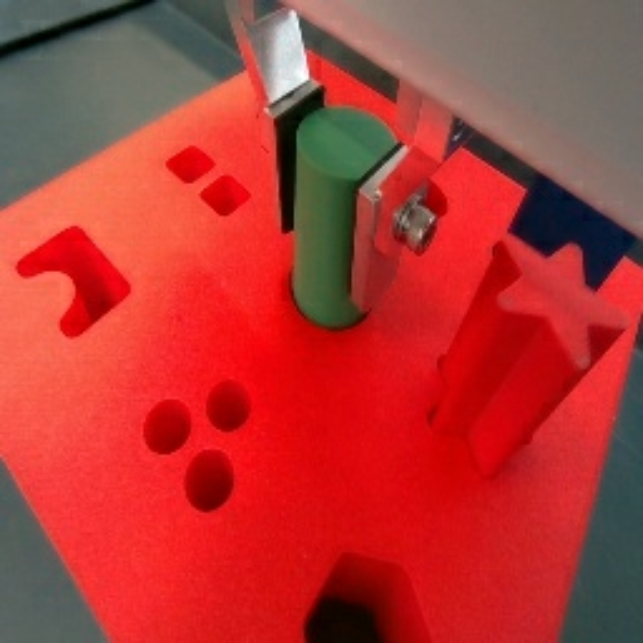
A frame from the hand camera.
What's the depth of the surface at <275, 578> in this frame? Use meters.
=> Roughly 0.112m from the viewpoint.
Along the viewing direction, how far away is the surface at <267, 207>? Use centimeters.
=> 18.4cm.
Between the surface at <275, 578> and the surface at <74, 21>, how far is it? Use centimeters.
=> Straight line: 38.9cm.
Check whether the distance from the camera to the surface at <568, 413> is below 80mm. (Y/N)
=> N
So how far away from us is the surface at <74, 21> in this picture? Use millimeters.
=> Somewhere near 336mm.
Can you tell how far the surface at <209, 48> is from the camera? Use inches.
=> Looks like 13.7in.
